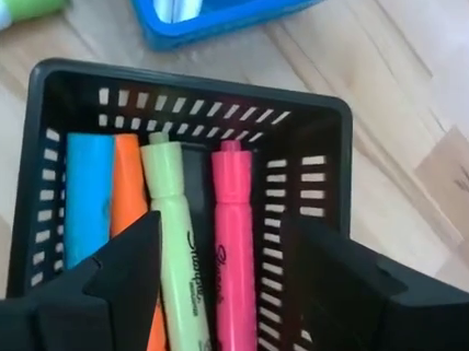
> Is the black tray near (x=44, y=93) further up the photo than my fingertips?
Yes.
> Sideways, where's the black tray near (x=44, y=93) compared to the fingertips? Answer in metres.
Maybe 0.056 m to the left.
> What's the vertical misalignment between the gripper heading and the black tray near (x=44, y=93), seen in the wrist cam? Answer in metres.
Go 0.037 m up.
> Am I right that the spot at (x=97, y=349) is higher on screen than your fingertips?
No.
